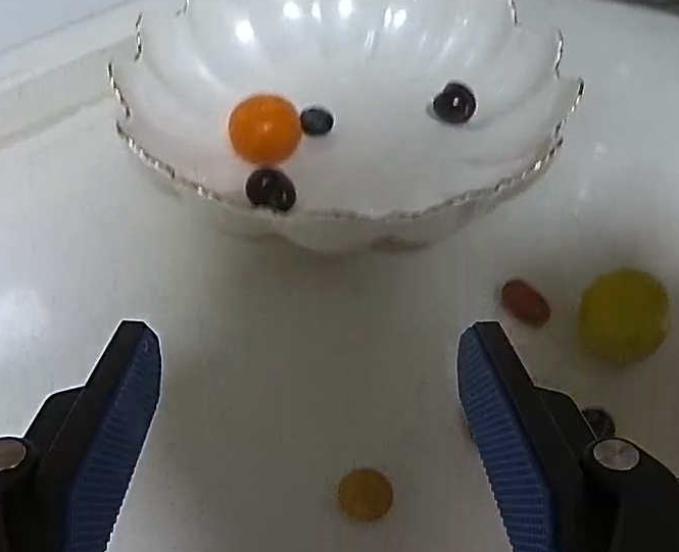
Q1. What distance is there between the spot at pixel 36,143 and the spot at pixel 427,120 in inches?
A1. About 11.0 inches apart.

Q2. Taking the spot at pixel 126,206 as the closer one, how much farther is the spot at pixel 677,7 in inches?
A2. Something like 7.4 inches.

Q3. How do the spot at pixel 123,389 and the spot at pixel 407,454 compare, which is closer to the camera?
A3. Should be the spot at pixel 123,389.

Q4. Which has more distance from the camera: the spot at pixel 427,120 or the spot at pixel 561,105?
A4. The spot at pixel 427,120 sits farther back.

